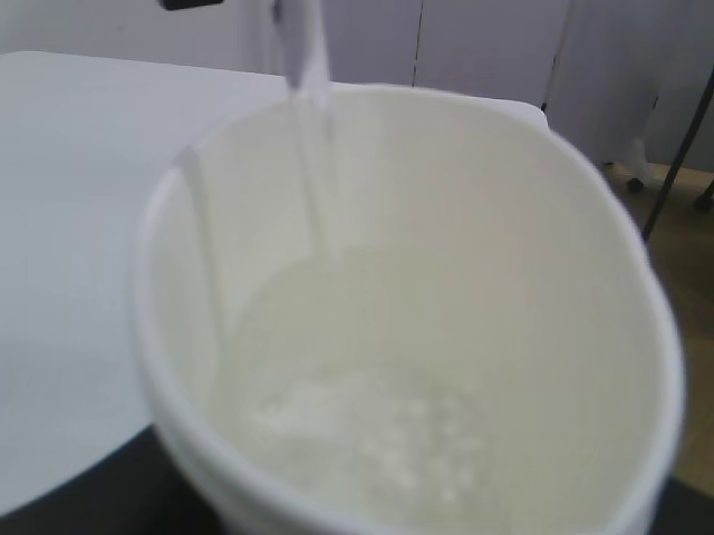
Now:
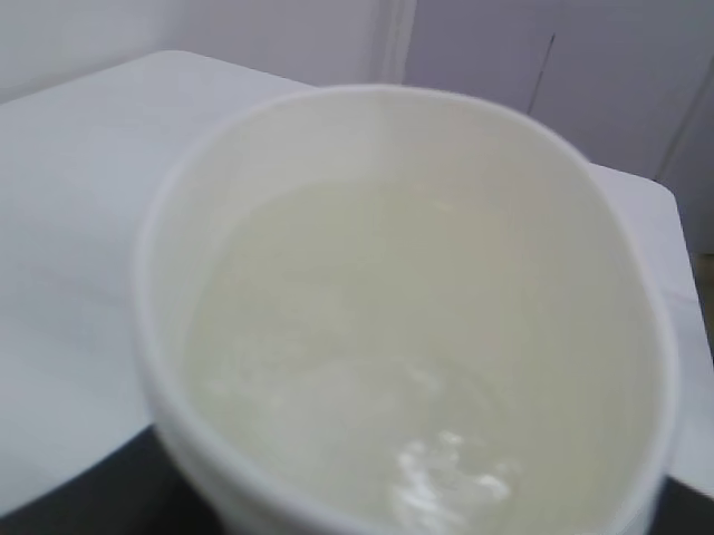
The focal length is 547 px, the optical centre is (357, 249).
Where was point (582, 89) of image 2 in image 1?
[461, 26]
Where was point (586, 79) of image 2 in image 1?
[462, 16]
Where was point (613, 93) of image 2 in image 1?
[490, 25]
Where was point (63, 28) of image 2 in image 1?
out of view
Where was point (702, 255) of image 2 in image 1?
[603, 166]
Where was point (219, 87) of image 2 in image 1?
[68, 83]
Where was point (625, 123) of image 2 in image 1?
[507, 53]
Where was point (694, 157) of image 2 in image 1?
[575, 75]
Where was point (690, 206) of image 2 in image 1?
[580, 122]
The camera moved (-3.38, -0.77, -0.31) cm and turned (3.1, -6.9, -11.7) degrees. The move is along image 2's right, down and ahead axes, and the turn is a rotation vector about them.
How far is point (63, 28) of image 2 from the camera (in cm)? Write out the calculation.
Match in image 1: out of view, so can't triangulate
Estimated depth ≈ 53.1 cm
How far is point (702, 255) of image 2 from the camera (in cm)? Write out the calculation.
Match in image 1: (603, 166)
Lens distortion: small
Without the rotation = (603, 166) rotated by (-3.1, 6.9, 11.7) degrees = (695, 253)
Shift in x = 695 - 702 = -7 px, too small to triangulate
Estimated depth ≈ 182.3 cm
